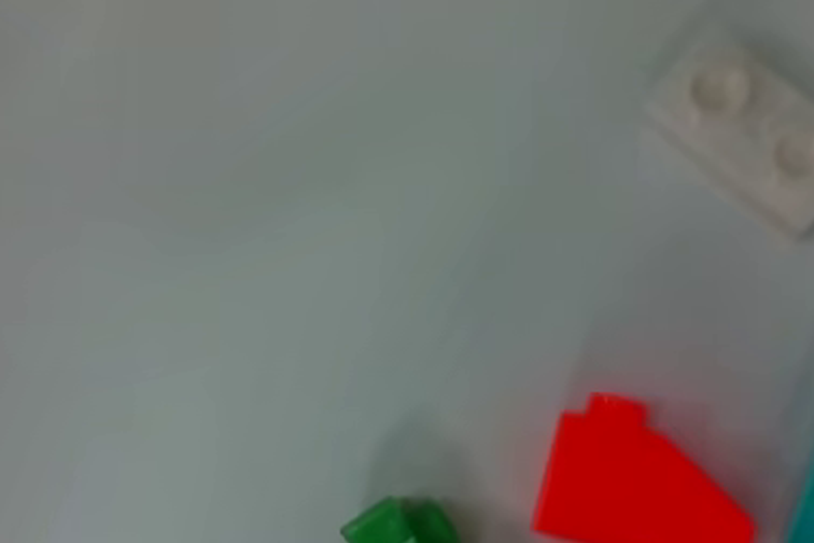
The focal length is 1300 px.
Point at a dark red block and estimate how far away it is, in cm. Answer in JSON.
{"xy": [623, 492], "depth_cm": 20.1}
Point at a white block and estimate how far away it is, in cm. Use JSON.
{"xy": [772, 147], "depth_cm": 20.3}
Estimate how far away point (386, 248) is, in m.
0.220
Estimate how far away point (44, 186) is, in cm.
23.3
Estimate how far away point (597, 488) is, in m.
0.202
